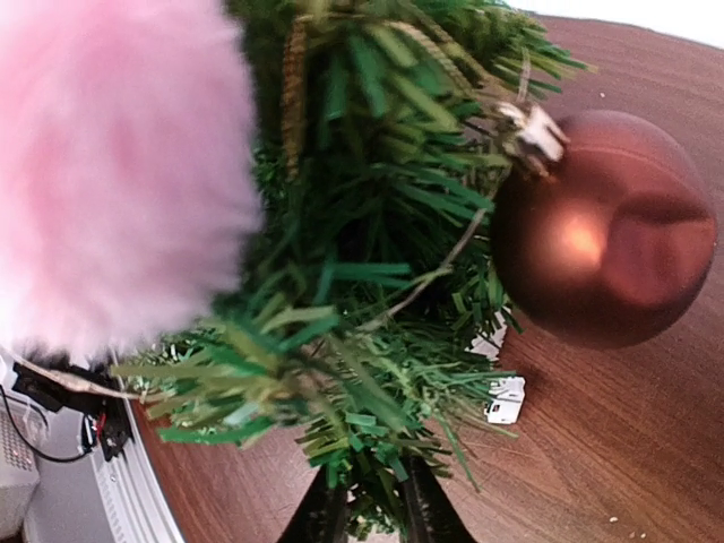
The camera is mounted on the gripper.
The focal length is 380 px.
Estimate depth: the point at (527, 509). (in inches)
roughly 7.0 inches
The point at (632, 438) and the point at (335, 476): which is further from the camera?
the point at (632, 438)
Camera distance of the point at (657, 462) (inches)?
roughly 6.0 inches
Please tell me the depth of the point at (559, 449) as seen from the camera. (in inches)
roughly 7.3 inches
Along the viewing direction, how far away is the point at (605, 379) (inches)?
roughly 7.5 inches
